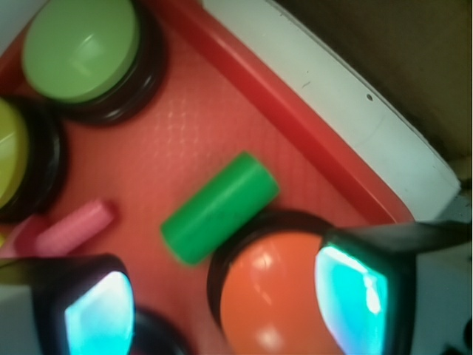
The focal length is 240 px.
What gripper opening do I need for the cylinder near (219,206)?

approximately 2.8 centimeters

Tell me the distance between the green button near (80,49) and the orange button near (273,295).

approximately 15.7 centimeters

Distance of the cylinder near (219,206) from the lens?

approximately 11.8 centimeters

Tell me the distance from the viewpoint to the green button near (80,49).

approximately 12.2 centimeters

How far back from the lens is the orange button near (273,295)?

approximately 11.0 centimeters

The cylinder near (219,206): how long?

approximately 6.1 centimeters

